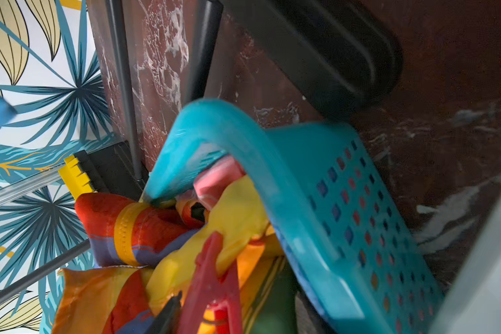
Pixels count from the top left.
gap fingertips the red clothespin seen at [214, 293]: 0.013 metres
